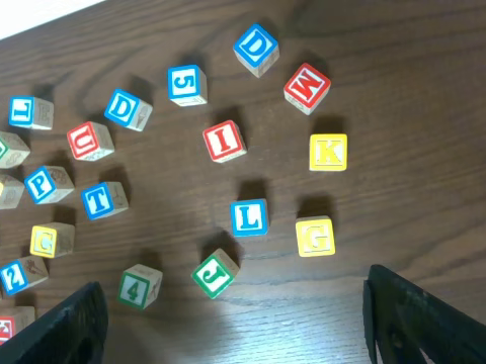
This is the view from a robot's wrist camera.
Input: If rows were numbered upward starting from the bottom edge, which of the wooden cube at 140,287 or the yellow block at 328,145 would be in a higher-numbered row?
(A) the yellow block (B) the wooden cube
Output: A
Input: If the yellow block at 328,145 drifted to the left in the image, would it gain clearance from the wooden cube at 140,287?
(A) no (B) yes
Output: A
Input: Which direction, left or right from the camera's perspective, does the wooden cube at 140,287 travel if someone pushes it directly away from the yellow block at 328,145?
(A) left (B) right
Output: A
